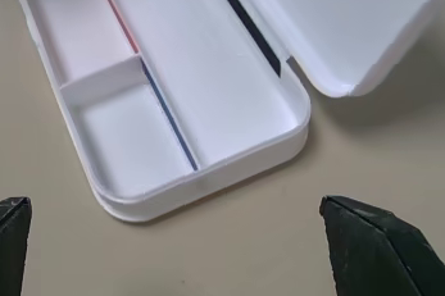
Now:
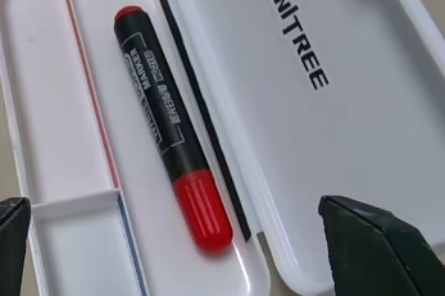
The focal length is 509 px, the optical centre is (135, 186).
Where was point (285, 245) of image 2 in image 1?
[315, 59]
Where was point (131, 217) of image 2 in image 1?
[159, 82]
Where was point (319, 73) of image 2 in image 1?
out of view
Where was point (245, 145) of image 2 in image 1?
out of view
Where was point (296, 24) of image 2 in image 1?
out of view
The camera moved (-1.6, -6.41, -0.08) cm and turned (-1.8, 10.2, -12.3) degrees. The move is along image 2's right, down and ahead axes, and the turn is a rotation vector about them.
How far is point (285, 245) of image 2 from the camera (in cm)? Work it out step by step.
Same point in image 1: (315, 59)
Lens distortion: small
Without the rotation = (315, 59) rotated by (1.8, -10.2, 12.3) degrees = (243, 79)
Shift in y = 79 - 245 = -166 px
Pixels from centre = 79 - 186 = -107 px
Depth = (focal length · move down - pixels from centre · move ahead) / shift = (509 · (-6.41) - (-107) · (-0.08)) / (-166) = (-3262.69 - 8.56) / (-166) = -3271.25 / (-166) = 19.7 cm
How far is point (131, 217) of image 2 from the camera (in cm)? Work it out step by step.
Same point in image 1: (159, 82)
Lens distortion: small
Without the rotation = (159, 82) rotated by (1.8, -10.2, 12.3) degrees = (92, 63)
Shift in y = 63 - 217 = -154 px
Pixels from centre = 63 - 186 = -123 px
Depth = (focal length · move down - pixels from centre · move ahead) / shift = (509 · (-6.41) - (-123) · (-0.08)) / (-154) = (-3262.69 - 9.84) / (-154) = -3272.53 / (-154) = 21.3 cm
